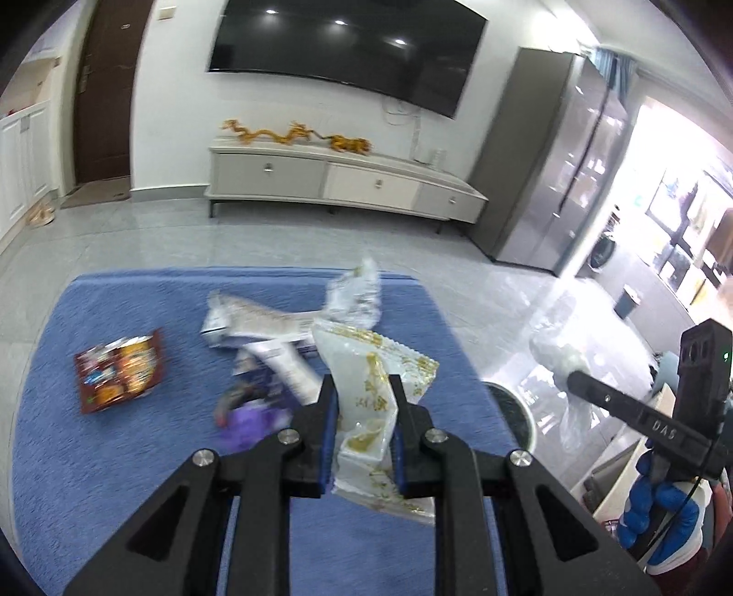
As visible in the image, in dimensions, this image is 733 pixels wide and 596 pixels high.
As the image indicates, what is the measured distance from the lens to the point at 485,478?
0.212 ft

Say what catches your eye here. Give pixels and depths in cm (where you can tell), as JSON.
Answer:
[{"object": "crumpled white bag", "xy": [358, 294], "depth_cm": 37.1}, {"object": "purple scrap", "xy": [254, 420], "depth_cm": 19.7}, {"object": "blue rug", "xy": [115, 459]}, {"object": "low TV cabinet", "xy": [344, 184], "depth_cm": 147.7}, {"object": "large dark TV", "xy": [348, 51]}, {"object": "brown snack bag", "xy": [119, 369]}]

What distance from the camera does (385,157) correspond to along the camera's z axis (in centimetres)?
161.7

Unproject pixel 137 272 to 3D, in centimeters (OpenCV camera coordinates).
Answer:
(-32.8, -5.4, 31.1)

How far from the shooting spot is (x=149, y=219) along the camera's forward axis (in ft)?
3.896

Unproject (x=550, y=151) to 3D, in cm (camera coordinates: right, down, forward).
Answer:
(118.0, -99.0, 126.4)

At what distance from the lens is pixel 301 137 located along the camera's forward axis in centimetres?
136.9

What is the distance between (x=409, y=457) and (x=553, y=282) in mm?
2680

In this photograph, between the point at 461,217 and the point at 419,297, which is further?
the point at 461,217

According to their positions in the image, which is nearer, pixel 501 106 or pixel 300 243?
pixel 300 243

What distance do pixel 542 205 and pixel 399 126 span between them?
1114mm

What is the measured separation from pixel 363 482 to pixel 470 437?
0.803ft

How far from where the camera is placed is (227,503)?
0.207 feet

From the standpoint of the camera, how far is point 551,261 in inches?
81.79

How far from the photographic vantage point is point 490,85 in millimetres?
1408

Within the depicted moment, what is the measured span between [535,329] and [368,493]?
1662mm

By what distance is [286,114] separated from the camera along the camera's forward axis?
1.285m

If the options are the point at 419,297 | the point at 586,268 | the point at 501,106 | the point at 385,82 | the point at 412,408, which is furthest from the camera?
the point at 586,268
